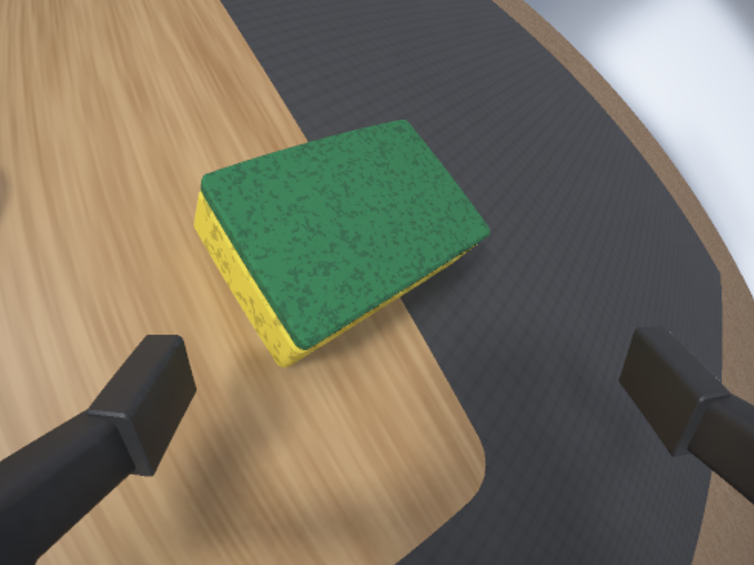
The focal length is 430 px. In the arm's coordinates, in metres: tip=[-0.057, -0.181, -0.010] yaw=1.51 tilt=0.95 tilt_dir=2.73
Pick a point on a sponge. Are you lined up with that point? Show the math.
Sponge: pixel (332, 231)
Spot straight below the gripper: (329, 405)
Gap right in the image ≈ -0.011 m
Gap up in the image ≈ 0.045 m
Image right, in the arm's axes = (cos(yaw), sin(yaw)) = (cos(1.51), sin(1.51)) = (0.061, 0.998)
Image up, in the arm's axes = (-sin(yaw), cos(yaw)) = (-0.998, 0.061)
Move = gap right · image right + gap up · image up = -0.011 · (0.061, 0.998) + 0.045 · (-0.998, 0.061) = (-0.046, -0.008) m
New position = tip + move = (-0.057, -0.181) + (-0.046, -0.008) = (-0.103, -0.189) m
Length of the move = √((-0.046)² + (-0.008)²) = 0.047 m
Lined up (within 0.02 m)? 0.047 ≥ 0.02, so no
